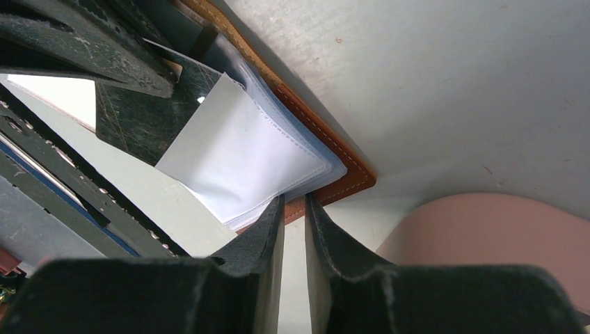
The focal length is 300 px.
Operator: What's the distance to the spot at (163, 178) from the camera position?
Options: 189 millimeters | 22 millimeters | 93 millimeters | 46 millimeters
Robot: 189 millimeters
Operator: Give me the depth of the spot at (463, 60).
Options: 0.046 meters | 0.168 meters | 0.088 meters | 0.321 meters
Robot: 0.088 meters
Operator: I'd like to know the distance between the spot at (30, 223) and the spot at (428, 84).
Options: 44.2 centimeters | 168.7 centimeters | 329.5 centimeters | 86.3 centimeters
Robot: 44.2 centimeters
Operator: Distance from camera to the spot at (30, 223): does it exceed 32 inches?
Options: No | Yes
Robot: No
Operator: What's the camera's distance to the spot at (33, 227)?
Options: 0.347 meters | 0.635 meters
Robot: 0.347 meters
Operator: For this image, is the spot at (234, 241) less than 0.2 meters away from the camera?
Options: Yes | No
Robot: Yes
